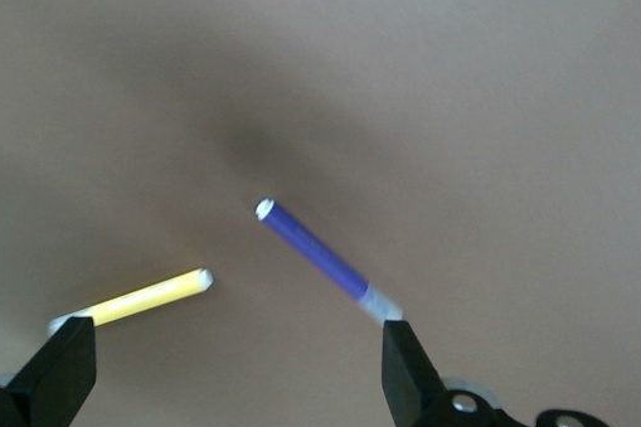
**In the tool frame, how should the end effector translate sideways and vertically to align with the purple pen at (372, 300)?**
It's 8.4 cm to the right and 6.7 cm down.

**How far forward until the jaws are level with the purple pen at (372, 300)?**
The purple pen at (372, 300) is 18.5 cm ahead.

